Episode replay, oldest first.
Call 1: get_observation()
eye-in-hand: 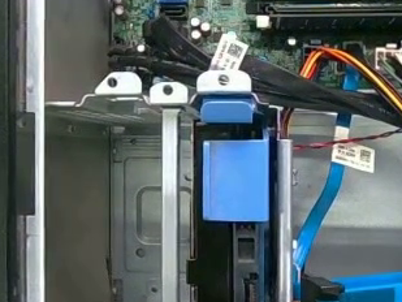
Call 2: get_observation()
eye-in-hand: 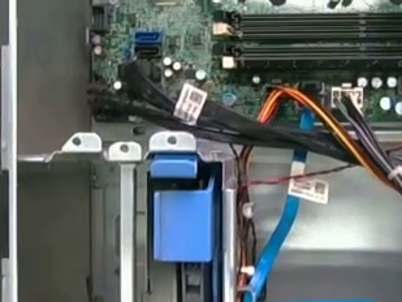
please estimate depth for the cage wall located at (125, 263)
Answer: 7.8 inches
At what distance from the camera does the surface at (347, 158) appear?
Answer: 10.9 inches
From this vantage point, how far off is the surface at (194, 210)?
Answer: 7.6 inches
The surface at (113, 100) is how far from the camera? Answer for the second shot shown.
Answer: 11.4 inches
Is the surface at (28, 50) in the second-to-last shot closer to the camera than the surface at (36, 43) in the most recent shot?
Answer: Yes
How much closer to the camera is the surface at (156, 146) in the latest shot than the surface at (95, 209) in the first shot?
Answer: 4.1 inches
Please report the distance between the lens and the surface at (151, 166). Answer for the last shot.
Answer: 7.5 inches
